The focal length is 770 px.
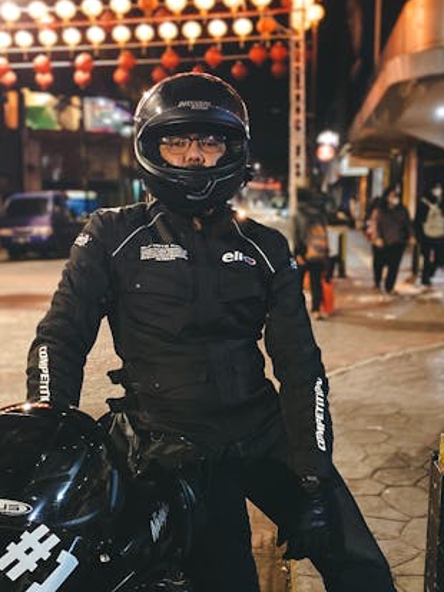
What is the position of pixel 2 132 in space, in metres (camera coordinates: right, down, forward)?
(-10.59, -7.84, 37.60)

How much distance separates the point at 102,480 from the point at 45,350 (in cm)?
78

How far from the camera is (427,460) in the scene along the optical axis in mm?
5266

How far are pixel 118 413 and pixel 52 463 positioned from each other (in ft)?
2.78

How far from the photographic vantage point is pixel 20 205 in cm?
2464

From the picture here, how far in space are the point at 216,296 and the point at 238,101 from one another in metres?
0.70

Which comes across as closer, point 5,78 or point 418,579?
point 418,579

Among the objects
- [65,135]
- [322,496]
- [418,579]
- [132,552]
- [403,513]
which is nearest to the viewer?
[132,552]

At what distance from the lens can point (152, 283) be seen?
7.57 feet

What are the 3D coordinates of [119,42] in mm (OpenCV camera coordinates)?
(-2547, -6279, 19548)

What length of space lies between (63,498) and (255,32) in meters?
22.2

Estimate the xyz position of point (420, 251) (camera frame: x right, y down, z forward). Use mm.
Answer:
(3975, -882, 15675)

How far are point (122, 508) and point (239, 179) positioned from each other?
128cm

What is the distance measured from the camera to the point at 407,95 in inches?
698

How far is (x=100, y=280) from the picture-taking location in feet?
7.72

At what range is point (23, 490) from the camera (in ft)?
4.68

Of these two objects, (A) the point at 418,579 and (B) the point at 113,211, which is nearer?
(B) the point at 113,211

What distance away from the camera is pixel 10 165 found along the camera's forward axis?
125 ft

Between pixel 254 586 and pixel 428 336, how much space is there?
8214 mm

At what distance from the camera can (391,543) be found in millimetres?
4000

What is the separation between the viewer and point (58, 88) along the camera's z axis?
1598 inches

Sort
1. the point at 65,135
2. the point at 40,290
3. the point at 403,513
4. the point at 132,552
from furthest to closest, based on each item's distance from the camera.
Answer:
the point at 65,135
the point at 40,290
the point at 403,513
the point at 132,552

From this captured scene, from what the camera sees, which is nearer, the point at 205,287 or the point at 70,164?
the point at 205,287
